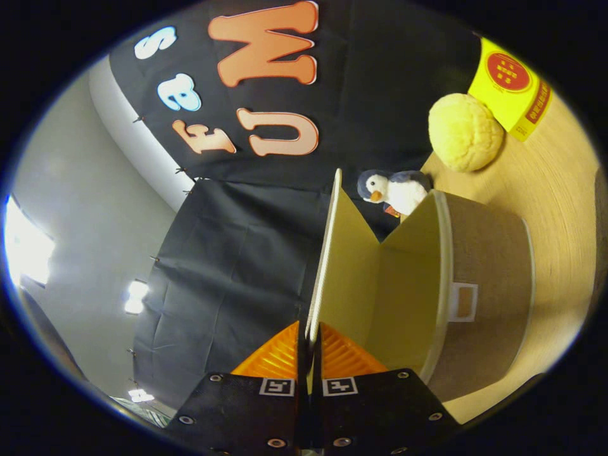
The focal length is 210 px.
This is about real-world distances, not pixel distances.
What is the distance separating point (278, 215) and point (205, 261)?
0.486 m

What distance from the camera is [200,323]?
0.838 metres

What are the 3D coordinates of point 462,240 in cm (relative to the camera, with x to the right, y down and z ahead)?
(13.6, 1.1, 14.1)

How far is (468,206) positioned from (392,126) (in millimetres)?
531

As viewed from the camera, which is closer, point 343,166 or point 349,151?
point 349,151

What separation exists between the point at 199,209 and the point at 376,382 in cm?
134.0

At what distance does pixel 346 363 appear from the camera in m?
0.080

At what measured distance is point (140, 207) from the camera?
5.695 ft

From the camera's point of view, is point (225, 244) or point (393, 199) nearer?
point (393, 199)

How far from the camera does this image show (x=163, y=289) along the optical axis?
950 mm

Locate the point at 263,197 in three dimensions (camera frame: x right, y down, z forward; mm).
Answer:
(-224, -193, 1133)

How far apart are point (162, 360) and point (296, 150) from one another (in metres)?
1.448

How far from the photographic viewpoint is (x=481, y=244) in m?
0.138

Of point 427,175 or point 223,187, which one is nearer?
point 427,175

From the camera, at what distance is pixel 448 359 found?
94 mm

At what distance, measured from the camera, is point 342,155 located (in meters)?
0.767

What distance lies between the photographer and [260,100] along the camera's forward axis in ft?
1.772
